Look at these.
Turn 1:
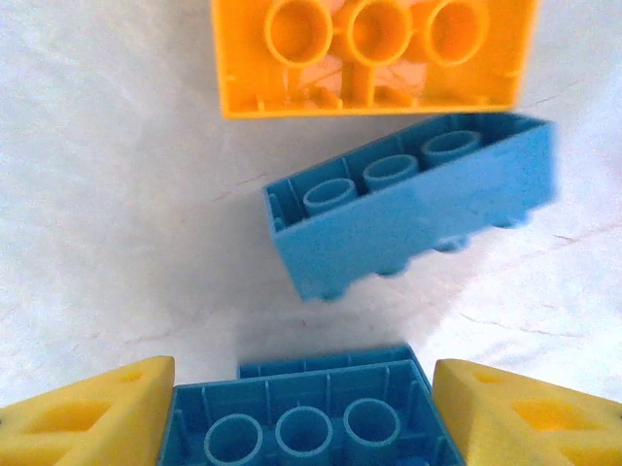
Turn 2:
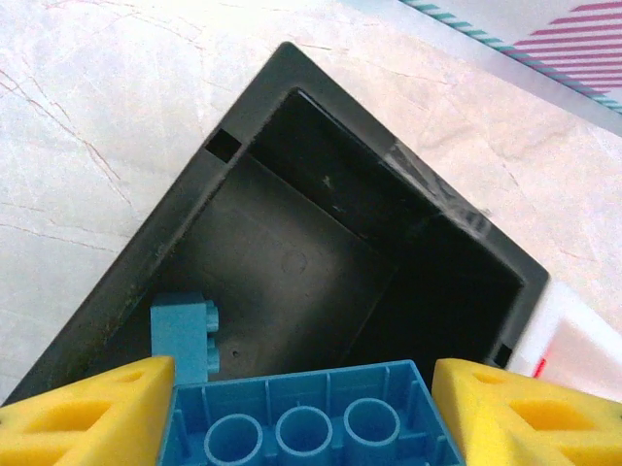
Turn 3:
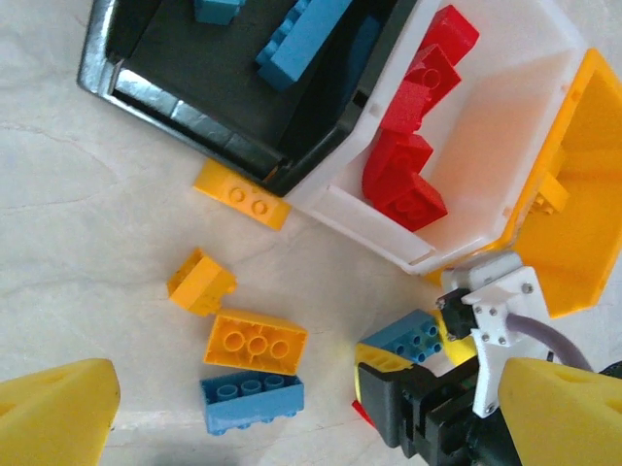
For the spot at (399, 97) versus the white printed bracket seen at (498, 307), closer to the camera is the white printed bracket seen at (498, 307).
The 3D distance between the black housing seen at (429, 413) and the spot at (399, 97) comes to 18 cm.
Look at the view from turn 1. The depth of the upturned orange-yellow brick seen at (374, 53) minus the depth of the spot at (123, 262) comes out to -3 cm.
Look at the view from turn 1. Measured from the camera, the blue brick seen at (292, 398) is 9 cm away.
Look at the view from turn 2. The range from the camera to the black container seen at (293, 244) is 18 cm.
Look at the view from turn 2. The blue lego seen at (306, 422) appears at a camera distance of 9 cm.
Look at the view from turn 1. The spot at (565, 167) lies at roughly 12 cm from the camera.
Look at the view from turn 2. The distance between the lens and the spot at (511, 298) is 13 cm.
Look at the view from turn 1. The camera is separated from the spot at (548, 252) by 13 cm.
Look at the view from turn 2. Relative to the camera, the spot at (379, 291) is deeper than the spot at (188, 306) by 7 cm.
